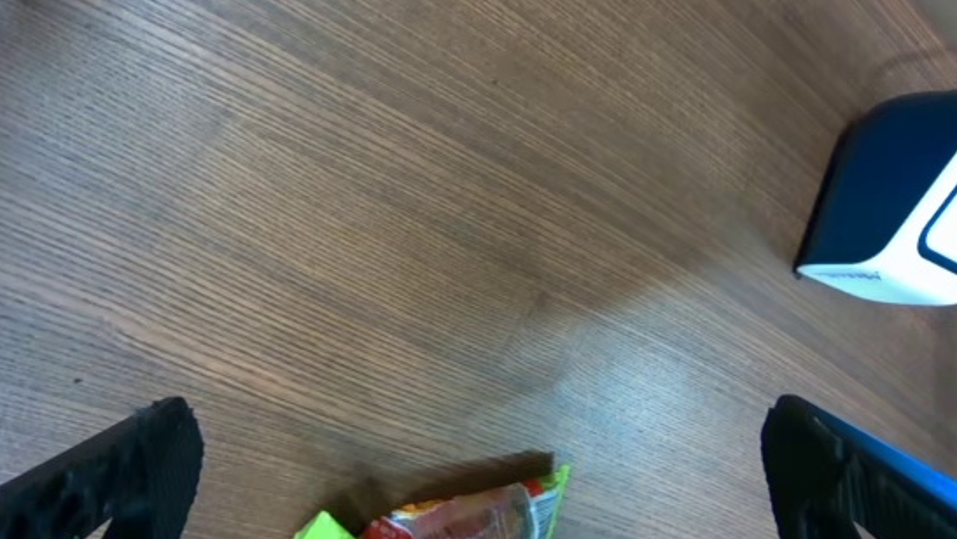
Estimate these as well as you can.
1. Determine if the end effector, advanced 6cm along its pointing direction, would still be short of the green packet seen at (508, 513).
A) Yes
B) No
A
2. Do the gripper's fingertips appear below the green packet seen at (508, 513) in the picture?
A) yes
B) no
B
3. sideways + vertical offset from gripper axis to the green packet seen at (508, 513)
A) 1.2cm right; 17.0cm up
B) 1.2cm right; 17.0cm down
B
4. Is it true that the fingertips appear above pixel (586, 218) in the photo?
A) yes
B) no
B
